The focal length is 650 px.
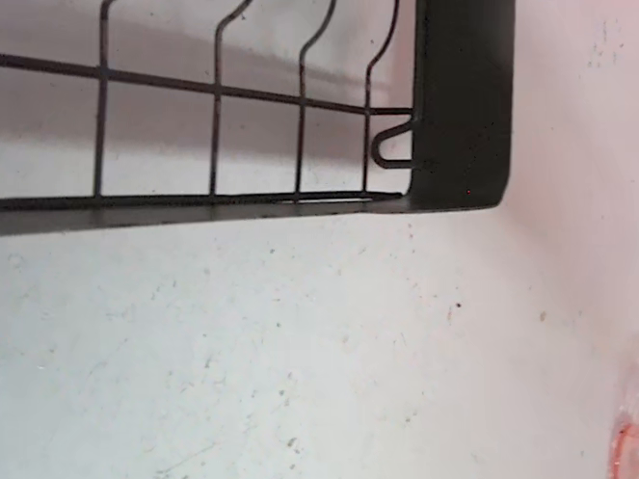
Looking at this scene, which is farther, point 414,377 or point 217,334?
point 414,377

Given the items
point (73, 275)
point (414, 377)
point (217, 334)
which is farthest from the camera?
point (414, 377)

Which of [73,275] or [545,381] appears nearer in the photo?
[73,275]

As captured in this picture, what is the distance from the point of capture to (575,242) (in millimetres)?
455

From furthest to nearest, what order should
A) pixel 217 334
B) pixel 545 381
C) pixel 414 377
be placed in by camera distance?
1. pixel 545 381
2. pixel 414 377
3. pixel 217 334

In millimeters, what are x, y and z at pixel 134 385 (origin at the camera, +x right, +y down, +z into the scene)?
(-56, 42, 228)

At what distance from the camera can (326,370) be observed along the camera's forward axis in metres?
0.287

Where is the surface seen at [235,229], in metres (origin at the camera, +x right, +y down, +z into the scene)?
(-0.028, -0.005, 0.247)

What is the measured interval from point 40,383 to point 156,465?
4.9cm

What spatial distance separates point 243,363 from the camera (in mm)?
257

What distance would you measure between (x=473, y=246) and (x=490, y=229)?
0.019 metres

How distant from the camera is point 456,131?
0.264m

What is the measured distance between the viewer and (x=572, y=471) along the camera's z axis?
46.8cm

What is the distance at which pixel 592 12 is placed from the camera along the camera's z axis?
458 millimetres

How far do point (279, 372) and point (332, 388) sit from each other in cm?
3.3

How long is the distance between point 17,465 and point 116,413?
2.8cm

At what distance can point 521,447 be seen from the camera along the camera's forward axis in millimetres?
410

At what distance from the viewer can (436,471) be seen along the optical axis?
0.347 m

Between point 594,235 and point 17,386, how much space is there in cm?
40.6

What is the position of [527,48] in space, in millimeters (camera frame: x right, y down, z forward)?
(135, -115, 390)

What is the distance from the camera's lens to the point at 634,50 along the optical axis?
1.712 feet

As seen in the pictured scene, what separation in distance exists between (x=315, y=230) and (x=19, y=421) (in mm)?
118
